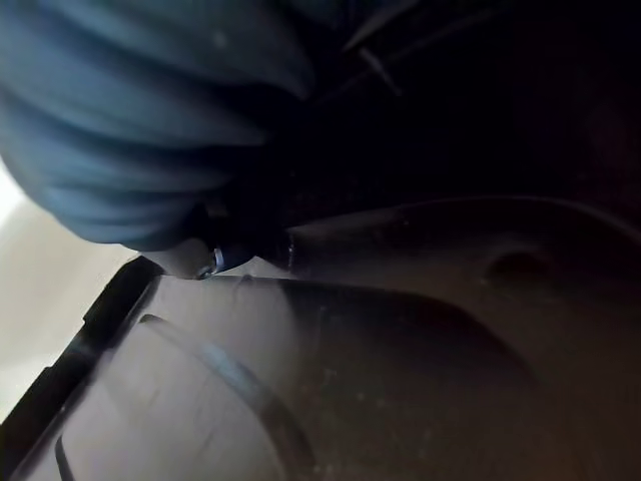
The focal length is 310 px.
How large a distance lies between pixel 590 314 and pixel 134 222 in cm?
12.2

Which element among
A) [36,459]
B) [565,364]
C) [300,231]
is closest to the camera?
[565,364]

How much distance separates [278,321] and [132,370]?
8.3cm

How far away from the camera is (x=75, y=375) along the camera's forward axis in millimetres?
159

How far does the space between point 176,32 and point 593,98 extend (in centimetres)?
10.5

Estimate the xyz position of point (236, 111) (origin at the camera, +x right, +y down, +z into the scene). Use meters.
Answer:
(-0.018, -0.037, 0.082)

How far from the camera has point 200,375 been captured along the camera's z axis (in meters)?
0.130

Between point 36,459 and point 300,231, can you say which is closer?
point 300,231

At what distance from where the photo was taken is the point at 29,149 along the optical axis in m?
0.077

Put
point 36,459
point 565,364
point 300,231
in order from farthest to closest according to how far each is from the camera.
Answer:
point 36,459
point 300,231
point 565,364

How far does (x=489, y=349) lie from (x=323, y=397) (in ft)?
0.171

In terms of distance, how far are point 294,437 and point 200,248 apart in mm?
73

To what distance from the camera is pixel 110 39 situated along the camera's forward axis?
0.203ft

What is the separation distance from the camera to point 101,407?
0.144m

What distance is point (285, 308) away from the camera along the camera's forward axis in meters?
0.124

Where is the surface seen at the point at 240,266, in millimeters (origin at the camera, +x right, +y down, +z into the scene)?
(-26, 4, 125)

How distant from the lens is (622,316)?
2.75 inches

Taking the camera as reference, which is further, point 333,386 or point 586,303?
point 333,386

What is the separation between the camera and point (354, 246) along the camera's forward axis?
12.0 cm

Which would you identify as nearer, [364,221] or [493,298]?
[493,298]

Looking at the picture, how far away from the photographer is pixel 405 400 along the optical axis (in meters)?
0.090

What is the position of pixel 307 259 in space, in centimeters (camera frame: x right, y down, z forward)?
(0.1, 0.1, 12.0)

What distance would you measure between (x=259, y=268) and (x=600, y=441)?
0.096 m
